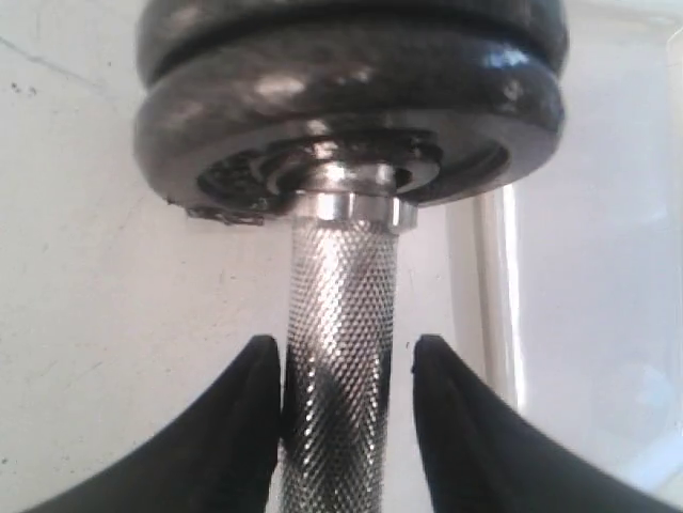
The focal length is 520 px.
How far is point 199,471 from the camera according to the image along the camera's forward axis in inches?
2.58

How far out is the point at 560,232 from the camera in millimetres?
251

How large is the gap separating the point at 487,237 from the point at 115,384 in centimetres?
15.0

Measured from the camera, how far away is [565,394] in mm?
247

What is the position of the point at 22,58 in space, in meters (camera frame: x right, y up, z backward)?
(-0.074, 0.041, -0.124)

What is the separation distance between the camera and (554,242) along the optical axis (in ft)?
0.813

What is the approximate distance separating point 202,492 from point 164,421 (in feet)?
0.278

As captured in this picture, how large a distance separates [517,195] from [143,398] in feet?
0.561

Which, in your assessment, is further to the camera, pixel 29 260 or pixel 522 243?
pixel 522 243

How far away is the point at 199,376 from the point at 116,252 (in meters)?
0.040

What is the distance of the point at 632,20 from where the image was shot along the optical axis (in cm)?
30.4

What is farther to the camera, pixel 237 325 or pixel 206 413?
pixel 237 325

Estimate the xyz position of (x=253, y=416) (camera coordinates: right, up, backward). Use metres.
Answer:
(-0.013, -0.028, -0.081)

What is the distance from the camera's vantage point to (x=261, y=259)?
0.157 metres

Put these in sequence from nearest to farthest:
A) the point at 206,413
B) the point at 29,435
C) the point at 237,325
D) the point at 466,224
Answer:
the point at 206,413 < the point at 29,435 < the point at 237,325 < the point at 466,224

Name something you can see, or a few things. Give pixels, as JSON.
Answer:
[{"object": "paired plates", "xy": [353, 118]}, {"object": "bar", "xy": [339, 278]}]

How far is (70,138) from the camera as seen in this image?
0.128 m

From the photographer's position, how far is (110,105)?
0.134 meters
